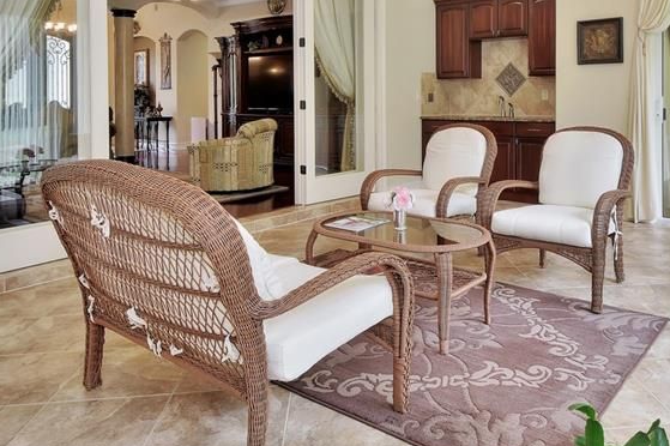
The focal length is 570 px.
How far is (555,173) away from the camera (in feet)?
12.7

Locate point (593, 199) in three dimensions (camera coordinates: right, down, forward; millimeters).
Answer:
(1728, -158, 3659)

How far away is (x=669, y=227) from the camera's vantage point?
505 cm

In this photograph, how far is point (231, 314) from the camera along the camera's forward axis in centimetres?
168

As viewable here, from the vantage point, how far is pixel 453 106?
7.41 metres

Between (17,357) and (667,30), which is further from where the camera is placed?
(667,30)

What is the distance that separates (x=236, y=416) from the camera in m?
2.30

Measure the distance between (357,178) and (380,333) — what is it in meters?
4.27

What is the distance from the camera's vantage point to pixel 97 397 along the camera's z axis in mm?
2499

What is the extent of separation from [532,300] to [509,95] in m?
4.26

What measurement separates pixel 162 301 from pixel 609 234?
2534 mm

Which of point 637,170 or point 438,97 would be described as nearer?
point 637,170

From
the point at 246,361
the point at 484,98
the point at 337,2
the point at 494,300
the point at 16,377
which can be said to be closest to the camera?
the point at 246,361

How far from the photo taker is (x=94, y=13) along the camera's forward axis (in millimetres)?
4128

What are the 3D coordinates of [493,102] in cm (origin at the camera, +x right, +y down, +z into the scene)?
(206, -156, 710)

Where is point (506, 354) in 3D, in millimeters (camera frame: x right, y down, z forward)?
(804, 600, 2672)

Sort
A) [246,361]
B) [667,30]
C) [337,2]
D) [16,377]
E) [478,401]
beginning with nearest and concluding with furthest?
[246,361], [478,401], [16,377], [667,30], [337,2]

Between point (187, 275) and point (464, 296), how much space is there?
2.08 m

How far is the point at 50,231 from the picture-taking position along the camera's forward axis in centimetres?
416

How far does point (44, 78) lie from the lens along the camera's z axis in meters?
4.04

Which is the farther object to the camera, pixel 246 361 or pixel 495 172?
pixel 495 172

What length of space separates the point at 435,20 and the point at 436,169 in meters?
3.48

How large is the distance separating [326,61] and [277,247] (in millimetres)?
2332
